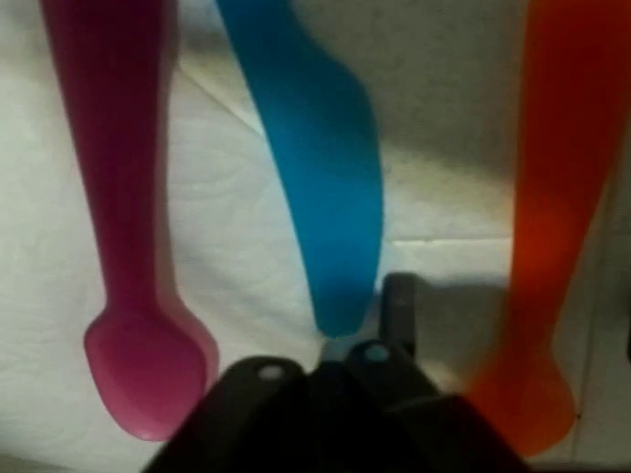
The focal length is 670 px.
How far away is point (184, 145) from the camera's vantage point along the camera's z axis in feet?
0.484

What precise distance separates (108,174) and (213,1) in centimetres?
4.7

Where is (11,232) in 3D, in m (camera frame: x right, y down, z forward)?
(-0.073, -0.001, 0.174)

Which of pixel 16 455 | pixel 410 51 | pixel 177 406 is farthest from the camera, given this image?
pixel 16 455

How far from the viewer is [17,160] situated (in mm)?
158

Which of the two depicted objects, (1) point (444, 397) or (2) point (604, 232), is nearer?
(1) point (444, 397)

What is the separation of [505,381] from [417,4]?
0.351 feet

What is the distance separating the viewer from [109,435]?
234 mm

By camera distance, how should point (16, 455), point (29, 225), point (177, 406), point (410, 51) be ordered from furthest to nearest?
point (16, 455) → point (177, 406) → point (29, 225) → point (410, 51)

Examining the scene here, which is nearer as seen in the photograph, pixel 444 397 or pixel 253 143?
pixel 444 397

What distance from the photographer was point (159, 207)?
159 mm

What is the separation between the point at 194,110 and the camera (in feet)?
0.463

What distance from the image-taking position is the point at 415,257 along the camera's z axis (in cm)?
15.7

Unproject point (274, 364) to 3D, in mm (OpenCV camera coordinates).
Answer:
(-7, 23, 119)

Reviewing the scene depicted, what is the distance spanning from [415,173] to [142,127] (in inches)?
2.23

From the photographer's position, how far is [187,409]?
0.197 metres

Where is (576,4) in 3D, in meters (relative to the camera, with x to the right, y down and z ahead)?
(0.044, -0.040, 0.110)

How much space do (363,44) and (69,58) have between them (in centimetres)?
5.5

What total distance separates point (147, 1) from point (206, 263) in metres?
0.067

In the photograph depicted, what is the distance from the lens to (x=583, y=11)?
0.110m

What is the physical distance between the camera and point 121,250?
0.542 ft

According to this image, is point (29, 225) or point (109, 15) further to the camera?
point (29, 225)
